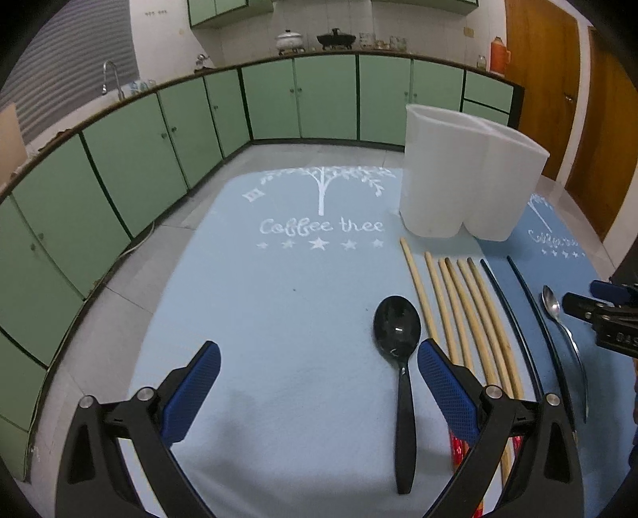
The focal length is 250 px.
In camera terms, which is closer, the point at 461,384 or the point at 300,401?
the point at 461,384

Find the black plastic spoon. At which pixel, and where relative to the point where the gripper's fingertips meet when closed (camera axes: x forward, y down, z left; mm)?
[400, 351], offset (18, 18, -54)

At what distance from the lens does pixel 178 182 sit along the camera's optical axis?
1.246 m

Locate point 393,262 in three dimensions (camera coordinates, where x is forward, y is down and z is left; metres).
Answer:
(0.215, -0.008, -0.067)

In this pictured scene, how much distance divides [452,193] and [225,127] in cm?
186.8

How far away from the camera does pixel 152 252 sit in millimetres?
1056

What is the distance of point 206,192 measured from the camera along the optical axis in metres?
1.399

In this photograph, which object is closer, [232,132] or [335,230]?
[335,230]

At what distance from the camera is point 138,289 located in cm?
90.1

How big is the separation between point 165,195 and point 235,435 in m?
1.463

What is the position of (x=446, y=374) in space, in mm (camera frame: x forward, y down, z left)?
(81, 41, -50)

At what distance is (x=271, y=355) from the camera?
0.165 meters

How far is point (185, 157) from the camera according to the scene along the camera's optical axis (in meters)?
1.234

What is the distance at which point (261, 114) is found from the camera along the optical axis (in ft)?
5.547

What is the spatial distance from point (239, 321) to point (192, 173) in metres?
1.530

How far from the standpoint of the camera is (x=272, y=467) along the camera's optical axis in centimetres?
11.2

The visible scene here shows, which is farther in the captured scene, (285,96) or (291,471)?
(285,96)

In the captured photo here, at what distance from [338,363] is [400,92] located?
5.837ft
